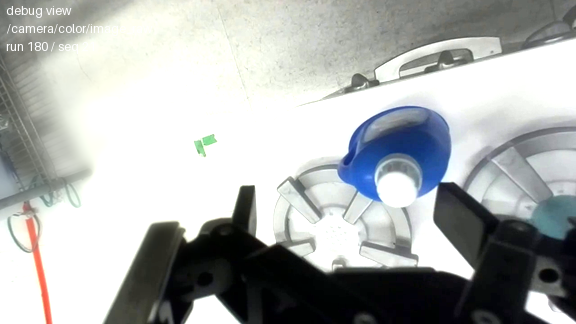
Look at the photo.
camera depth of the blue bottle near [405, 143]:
186 millimetres
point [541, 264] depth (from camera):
112 millimetres
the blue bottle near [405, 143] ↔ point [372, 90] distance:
101 millimetres
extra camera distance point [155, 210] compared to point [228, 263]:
898 millimetres
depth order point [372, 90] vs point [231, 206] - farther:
point [231, 206]
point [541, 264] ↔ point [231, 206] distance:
831 millimetres
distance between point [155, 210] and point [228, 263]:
983 millimetres
